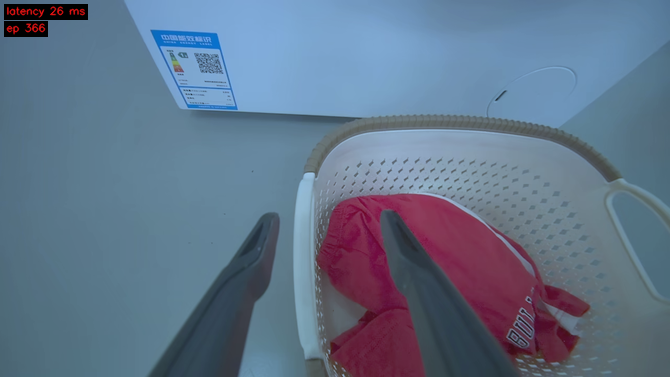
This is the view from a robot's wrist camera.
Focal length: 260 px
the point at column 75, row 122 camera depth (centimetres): 37.2
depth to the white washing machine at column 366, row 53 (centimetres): 29.8
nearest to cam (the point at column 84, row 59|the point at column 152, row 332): point at column 152, row 332
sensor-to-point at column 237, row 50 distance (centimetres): 29.6
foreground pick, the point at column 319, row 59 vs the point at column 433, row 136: point at column 433, row 136
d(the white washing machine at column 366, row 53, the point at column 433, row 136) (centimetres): 13.2
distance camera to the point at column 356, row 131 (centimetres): 24.1
